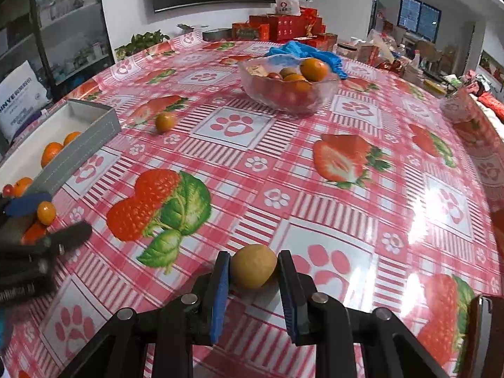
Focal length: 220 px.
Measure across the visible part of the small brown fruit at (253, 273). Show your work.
Actual size ≈ 2.5 cm
Opposite edges: (253, 244), (253, 290)
Size in the image = 290 - 244 = 46 px
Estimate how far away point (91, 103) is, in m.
0.227
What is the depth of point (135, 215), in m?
0.154
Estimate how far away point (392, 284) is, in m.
0.118
